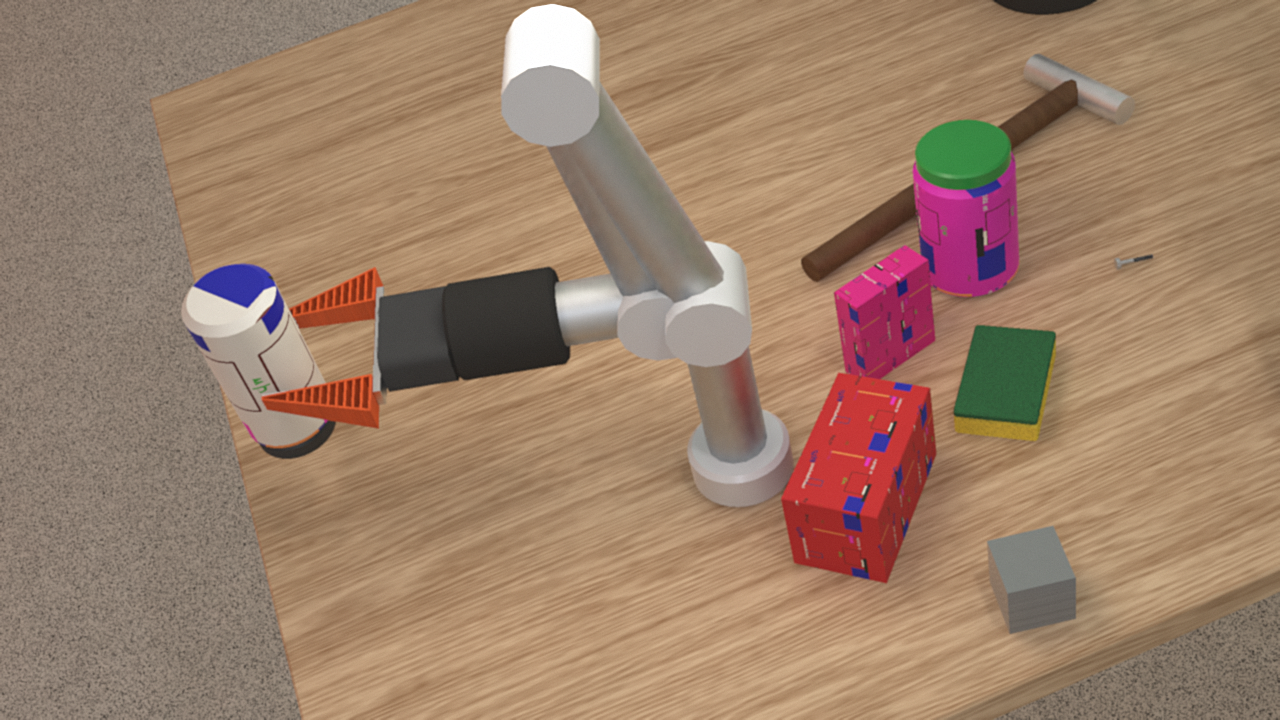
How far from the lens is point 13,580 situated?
246.2 centimetres

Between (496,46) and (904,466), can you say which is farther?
(496,46)

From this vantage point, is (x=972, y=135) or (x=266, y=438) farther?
(x=972, y=135)

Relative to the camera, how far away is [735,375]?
3.733 feet

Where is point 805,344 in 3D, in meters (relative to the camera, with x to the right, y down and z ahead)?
(0.137, -0.013, 1.324)

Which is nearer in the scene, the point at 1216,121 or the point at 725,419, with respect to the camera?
the point at 725,419

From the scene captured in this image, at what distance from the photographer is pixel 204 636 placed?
2.308 meters

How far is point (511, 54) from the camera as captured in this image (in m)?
0.965

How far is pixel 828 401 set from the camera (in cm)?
117.0

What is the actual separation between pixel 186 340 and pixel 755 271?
165.9 cm

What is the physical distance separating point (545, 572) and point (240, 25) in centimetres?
263.7

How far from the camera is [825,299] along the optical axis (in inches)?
53.43

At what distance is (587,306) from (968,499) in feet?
1.045

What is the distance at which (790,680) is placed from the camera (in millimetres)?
1096

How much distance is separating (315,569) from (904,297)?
0.507m

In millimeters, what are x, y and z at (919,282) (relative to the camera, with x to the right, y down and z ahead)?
(218, -60, 1244)

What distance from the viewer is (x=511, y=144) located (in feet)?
5.268

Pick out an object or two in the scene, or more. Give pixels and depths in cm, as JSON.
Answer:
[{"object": "block", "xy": [1032, 579], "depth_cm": 106.0}, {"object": "box", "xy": [860, 477], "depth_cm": 111.4}]
